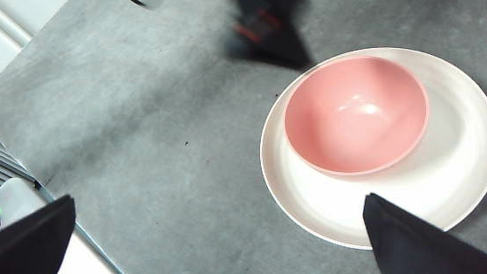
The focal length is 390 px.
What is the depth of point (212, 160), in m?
0.445
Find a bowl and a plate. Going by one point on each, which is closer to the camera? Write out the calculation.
Bowl: pixel (356, 117), depth ≈ 39.3 cm
Plate: pixel (442, 181), depth ≈ 32.9 cm
Compare the depths: 32.9 < 39.3
Answer: plate
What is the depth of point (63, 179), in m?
0.534
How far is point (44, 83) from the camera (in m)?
0.679
